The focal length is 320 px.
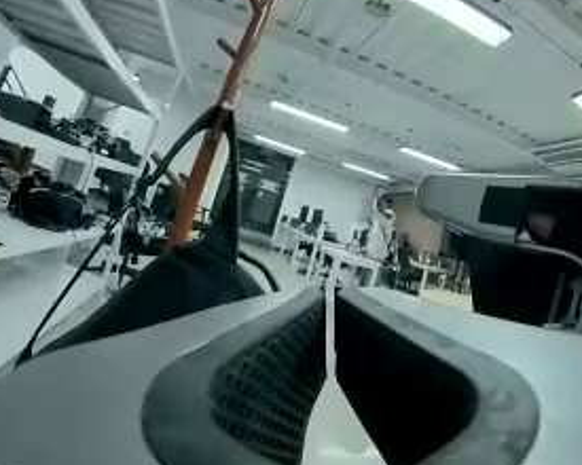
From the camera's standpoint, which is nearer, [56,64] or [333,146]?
[56,64]

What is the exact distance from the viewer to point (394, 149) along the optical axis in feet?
15.012

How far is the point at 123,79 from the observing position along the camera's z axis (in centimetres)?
133.8

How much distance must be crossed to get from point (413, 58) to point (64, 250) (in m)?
3.516

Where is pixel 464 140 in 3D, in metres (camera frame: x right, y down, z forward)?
(2.614, -1.282, 4.241)

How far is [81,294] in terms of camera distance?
195.3cm

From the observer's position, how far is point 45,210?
138.5cm

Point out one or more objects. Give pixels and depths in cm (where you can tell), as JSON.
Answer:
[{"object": "bag", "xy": [157, 282]}, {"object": "rack", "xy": [238, 72], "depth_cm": 54.7}]

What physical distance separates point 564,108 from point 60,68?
4548 mm

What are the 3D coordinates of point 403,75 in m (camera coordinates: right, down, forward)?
(1.259, -1.728, 3.122)

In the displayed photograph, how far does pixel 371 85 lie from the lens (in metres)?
3.546

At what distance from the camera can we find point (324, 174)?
520.9cm

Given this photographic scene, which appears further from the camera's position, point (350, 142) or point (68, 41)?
point (350, 142)

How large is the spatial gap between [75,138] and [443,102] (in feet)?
12.032

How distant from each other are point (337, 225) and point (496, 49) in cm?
368.3

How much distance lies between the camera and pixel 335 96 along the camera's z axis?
13.646ft

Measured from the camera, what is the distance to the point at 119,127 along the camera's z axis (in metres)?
5.419

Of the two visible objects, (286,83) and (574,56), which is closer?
(574,56)
